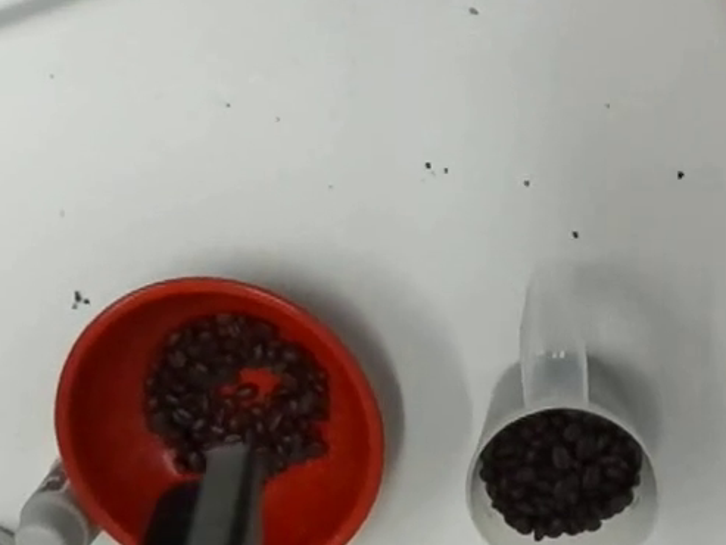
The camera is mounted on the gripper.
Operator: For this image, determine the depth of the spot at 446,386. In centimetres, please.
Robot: 55.1 centimetres
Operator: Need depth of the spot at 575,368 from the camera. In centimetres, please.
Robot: 51.5 centimetres
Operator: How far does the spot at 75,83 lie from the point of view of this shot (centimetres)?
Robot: 53.5 centimetres
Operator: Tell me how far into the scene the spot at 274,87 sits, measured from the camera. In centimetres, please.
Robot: 52.1 centimetres
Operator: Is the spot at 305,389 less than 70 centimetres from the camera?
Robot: yep
